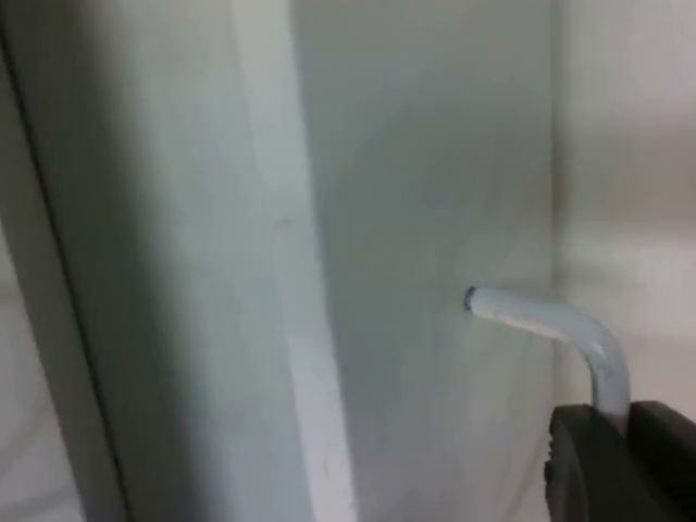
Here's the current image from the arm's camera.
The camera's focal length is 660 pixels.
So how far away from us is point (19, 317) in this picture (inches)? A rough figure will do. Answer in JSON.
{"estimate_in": 8}
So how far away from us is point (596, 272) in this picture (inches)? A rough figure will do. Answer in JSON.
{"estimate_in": 7}
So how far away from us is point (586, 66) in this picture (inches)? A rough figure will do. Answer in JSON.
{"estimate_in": 6}
